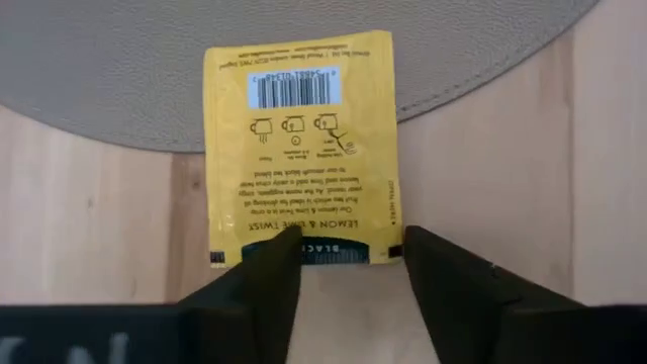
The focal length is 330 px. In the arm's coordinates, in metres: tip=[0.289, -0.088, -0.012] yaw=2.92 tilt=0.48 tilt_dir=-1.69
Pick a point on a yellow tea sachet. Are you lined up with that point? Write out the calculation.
Yellow tea sachet: at (298, 142)
Spot straight below the gripper: (356, 242)
Error right in the image ≈ -0.018 m
Error up in the image ≈ 0.031 m
Image right, in the arm's axes = (cos(yaw), sin(yaw)) = (cos(2.92), sin(2.92)) = (-0.976, 0.220)
Image up, in the arm's axes = (-sin(yaw), cos(yaw)) = (-0.220, -0.976)
Move = error right × image right + error up × image up = -0.018 × (-0.976, 0.220) + 0.031 × (-0.220, -0.976) = (0.011, -0.034) m
Target = tip + move = (0.289, -0.088) + (0.011, -0.034) = (0.300, -0.122) m
Distance to move = √(0.011² + (-0.034)²) = 0.036 m
Lined up (within 0.02 m)? 0.036 ≥ 0.02, so no
